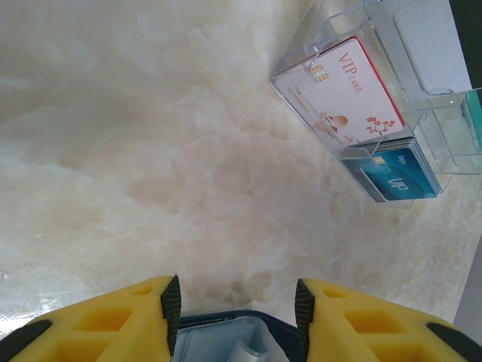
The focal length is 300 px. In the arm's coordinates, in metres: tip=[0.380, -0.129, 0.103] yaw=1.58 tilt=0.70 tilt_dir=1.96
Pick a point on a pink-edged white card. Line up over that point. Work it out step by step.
Pink-edged white card: at (345, 103)
Spot straight below the gripper: (138, 219)
Error right in the image ≈ 0.134 m
Error up in the image ≈ 0.065 m
Image right, in the arm's axes = (cos(yaw), sin(yaw)) = (cos(1.58), sin(1.58)) = (-0.009, 1.000)
Image up, in the arm's axes = (-sin(yaw), cos(yaw)) = (-1.000, -0.009)
Move = error right × image right + error up × image up = 0.134 × (-0.009, 1.000) + 0.065 × (-1.000, -0.009) = (-0.066, 0.133) m
New position = tip + move = (0.380, -0.129) + (-0.066, 0.133) = (0.314, 0.004) m
Distance to move = √((-0.066)² + 0.133²) = 0.148 m
Lined up before moving (within 0.02 m)? 0.148 ≥ 0.02, so no
